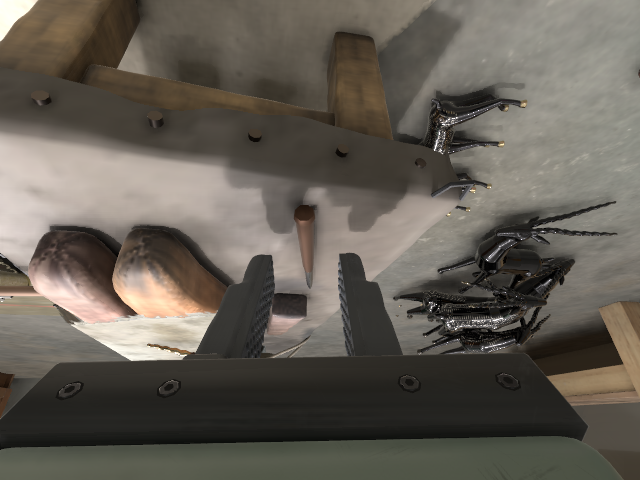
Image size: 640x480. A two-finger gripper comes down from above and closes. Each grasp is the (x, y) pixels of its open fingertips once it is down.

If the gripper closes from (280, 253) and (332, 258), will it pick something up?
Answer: Yes

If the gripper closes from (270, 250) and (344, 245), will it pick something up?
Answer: Yes

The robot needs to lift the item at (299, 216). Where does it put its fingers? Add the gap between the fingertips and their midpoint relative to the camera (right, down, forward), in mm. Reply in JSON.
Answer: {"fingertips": [[283, 254], [331, 253]], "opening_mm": 31, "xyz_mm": [-8, 9, 204]}

